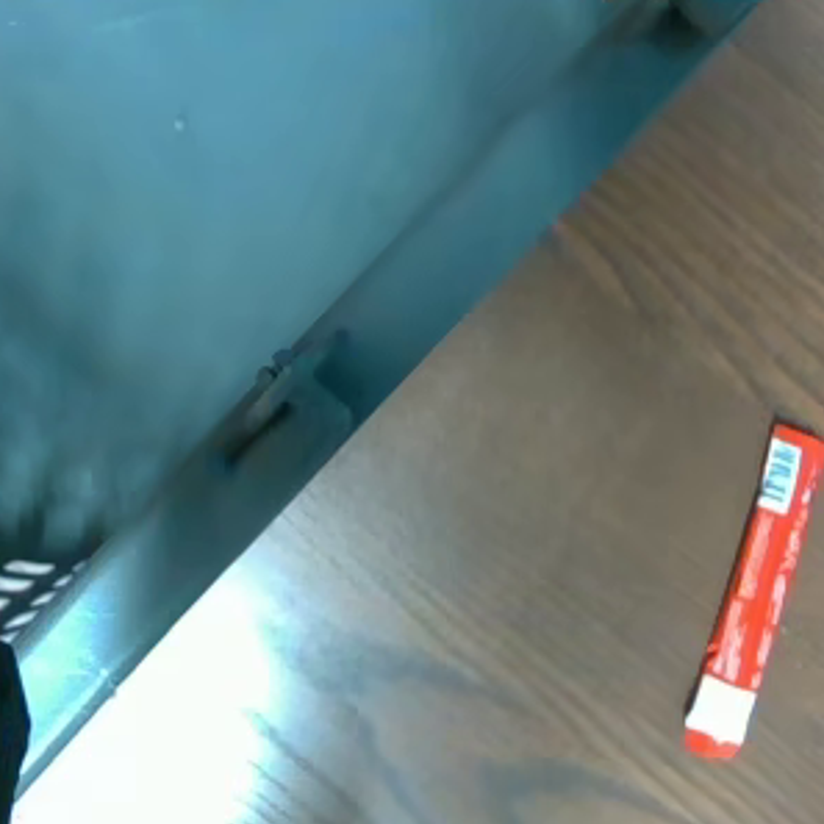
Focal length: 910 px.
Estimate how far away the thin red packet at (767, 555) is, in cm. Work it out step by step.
Real size ≈ 15.9 cm
Edges: (707, 755), (804, 433)
Apparent size = √((804 − 707)² + (755 − 433)²) = 336 px
Depth = focal length × real size / apparent size = 910 × 15.9 / 336 = 43.1 cm
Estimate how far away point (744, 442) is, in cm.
43.6
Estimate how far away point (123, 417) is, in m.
0.404
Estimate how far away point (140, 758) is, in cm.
39.9
